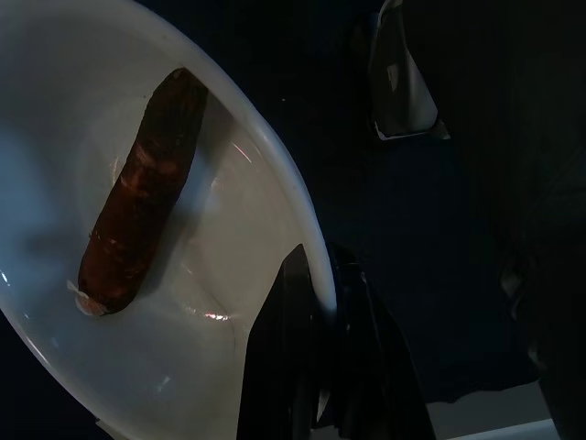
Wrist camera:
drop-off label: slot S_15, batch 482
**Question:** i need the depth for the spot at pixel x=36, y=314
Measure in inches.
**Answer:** 6

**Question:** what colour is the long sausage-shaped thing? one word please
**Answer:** brown

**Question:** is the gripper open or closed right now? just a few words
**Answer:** closed on the rim

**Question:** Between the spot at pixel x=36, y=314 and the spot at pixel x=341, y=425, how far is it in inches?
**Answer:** 6

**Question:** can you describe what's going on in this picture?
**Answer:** it's a dim scene with a big white bowl on the left, and a long reddish-brown thing that looks like a sausage or a root vegetable lying inside it. black gripper fingers are at the bowl's rim near the bottom. the rest is mostly dark, with a shiny grey object near the top and a pale patch in the lower right corner.

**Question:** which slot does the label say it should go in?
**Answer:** the label says it should go in slot S_15.

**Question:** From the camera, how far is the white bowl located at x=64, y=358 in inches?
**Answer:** 6

